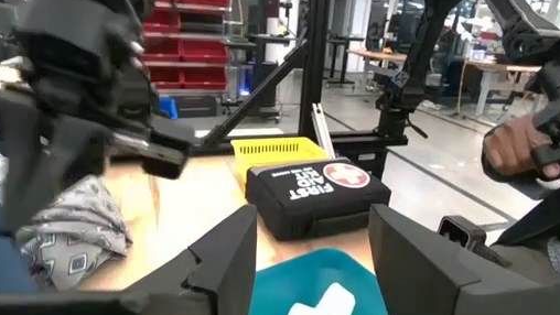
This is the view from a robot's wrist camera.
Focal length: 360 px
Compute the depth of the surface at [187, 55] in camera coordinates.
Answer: Approx. 385.9 cm.
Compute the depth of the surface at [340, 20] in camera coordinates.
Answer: Approx. 488.6 cm.
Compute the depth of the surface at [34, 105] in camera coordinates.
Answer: Approx. 22.2 cm.
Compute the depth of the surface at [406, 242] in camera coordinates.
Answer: Approx. 7.9 cm.
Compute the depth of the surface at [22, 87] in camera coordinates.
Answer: Approx. 22.6 cm.
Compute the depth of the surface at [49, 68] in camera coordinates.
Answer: Approx. 22.3 cm.
